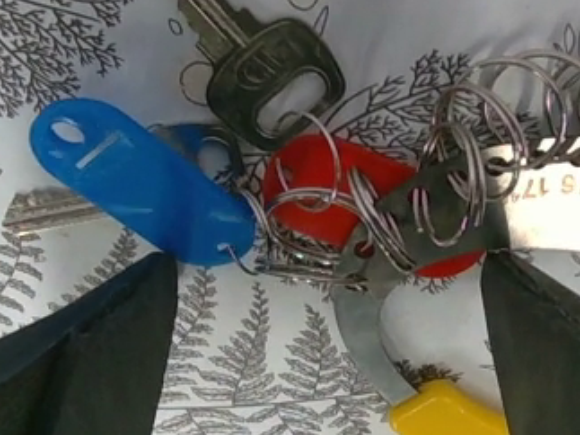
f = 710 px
Name the object, the blue tag at 87,144 or the red tag at 306,159, that is farther from the gripper's fingertips.
the blue tag
Would going 0.86 cm forward take the gripper's fingertips beyond the bare key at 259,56?
no
gripper needs to line up with the bare key — move left or right?
left
To land on the red tag at 306,159, should the bare key move up or down on screen?
down
